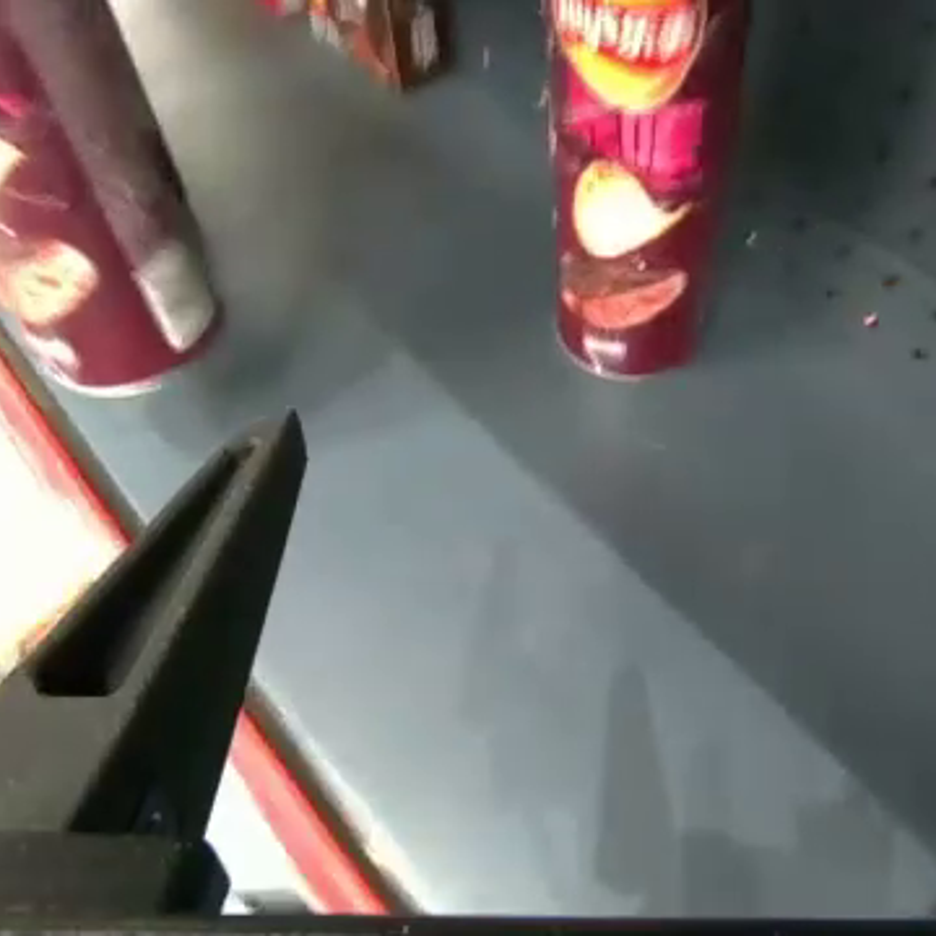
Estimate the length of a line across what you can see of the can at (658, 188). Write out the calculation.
Real size ~ 5.9 cm
Edge pixels: (557, 188), (718, 188)
Size in pixels = 718 - 557 = 161 px
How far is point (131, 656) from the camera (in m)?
0.08
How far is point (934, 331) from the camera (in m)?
0.34
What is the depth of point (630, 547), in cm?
33.0
